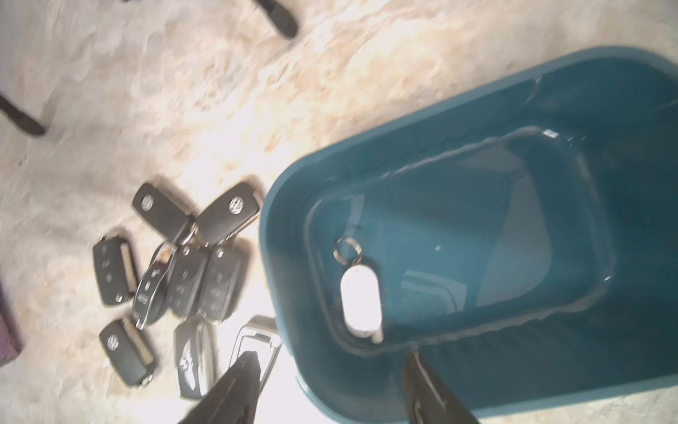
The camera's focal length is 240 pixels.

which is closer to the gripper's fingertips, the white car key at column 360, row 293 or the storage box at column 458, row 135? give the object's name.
The white car key
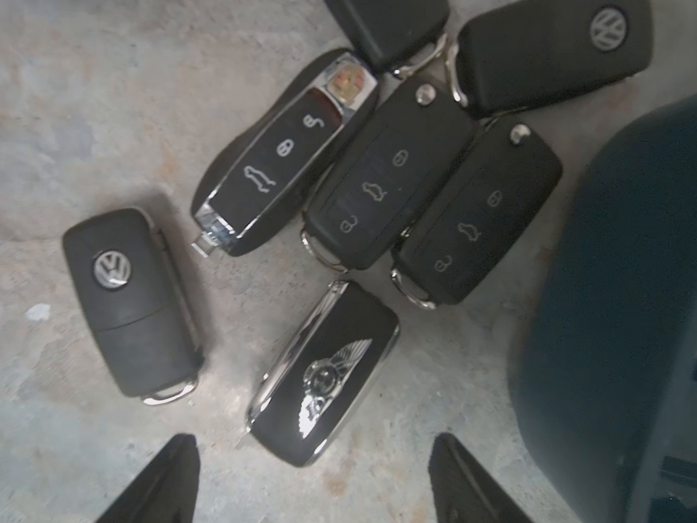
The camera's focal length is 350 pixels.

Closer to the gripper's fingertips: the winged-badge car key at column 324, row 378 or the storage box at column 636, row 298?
The winged-badge car key
